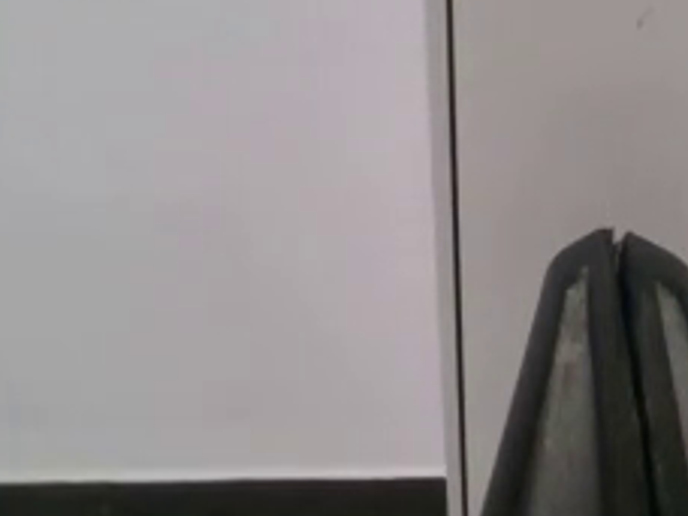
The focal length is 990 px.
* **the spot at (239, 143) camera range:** 85.4 cm
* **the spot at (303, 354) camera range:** 99.7 cm
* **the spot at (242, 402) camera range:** 104.8 cm
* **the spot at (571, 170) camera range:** 49.7 cm
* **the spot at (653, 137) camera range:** 48.1 cm
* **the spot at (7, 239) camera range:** 94.7 cm
